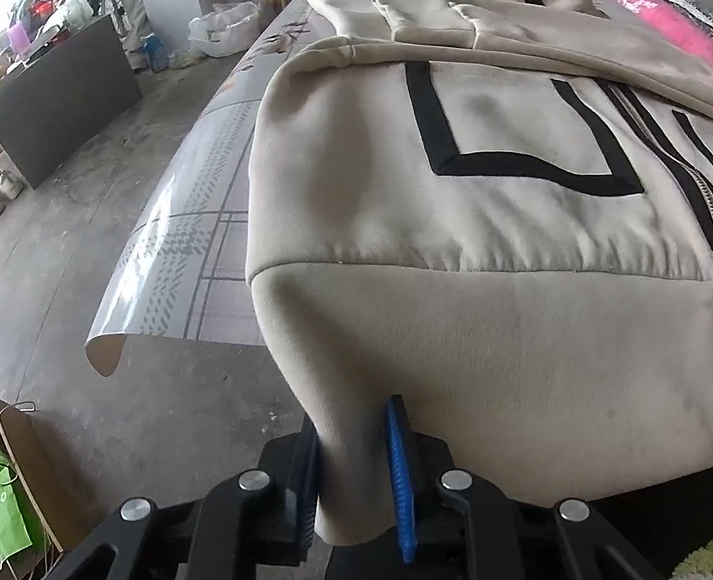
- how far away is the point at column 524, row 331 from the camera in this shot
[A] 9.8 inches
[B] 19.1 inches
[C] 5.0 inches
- [C] 5.0 inches
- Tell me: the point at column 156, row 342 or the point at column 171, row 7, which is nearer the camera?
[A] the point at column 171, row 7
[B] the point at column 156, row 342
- [B] the point at column 156, row 342
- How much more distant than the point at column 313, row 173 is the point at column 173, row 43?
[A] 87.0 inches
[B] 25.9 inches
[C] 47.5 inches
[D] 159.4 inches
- [C] 47.5 inches
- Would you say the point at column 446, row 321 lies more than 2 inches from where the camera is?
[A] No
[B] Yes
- [B] Yes
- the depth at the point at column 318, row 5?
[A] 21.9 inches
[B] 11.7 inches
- [B] 11.7 inches
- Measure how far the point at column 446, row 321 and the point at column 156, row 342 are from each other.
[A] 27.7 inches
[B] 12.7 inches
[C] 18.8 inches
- [A] 27.7 inches
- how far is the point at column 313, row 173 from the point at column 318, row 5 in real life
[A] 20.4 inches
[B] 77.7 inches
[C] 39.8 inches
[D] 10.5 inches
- [D] 10.5 inches
